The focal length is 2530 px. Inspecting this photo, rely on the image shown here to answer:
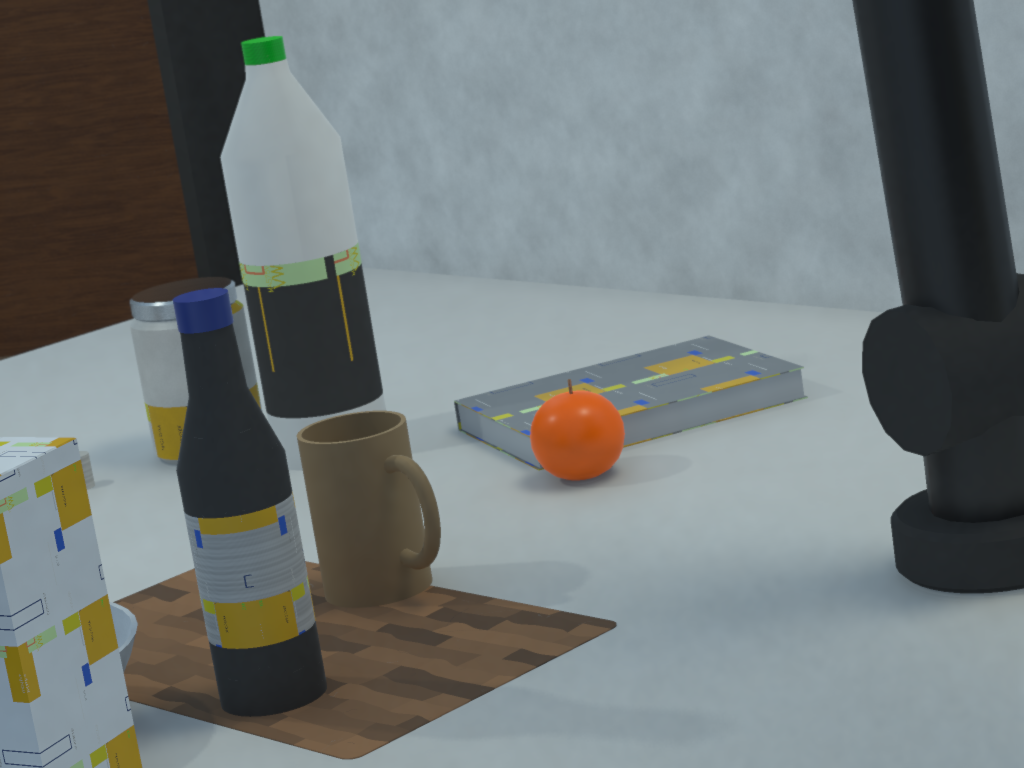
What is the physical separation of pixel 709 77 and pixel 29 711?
109.1cm

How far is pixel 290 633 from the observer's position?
137.6cm

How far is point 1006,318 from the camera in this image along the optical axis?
54.66 inches

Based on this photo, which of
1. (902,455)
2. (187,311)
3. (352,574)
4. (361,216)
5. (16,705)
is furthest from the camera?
(361,216)

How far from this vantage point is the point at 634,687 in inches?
52.88

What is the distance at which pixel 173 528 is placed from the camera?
5.769 ft

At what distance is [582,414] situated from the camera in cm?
169.6

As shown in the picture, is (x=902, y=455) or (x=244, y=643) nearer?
(x=244, y=643)

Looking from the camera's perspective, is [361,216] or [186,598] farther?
[361,216]

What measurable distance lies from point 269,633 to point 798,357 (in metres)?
0.70

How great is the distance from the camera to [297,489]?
1.81 meters

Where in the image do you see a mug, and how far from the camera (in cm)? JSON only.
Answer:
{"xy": [369, 509], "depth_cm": 151.7}

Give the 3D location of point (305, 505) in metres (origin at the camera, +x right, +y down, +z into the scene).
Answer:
(-0.144, 0.085, 1.765)

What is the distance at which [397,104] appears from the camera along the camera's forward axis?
2439 millimetres

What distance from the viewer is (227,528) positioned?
1.35 meters

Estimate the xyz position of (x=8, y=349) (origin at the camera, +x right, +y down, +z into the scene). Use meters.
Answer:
(-1.082, -0.074, 5.431)

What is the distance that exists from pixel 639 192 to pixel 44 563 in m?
1.11

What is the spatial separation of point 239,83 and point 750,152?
0.92 m
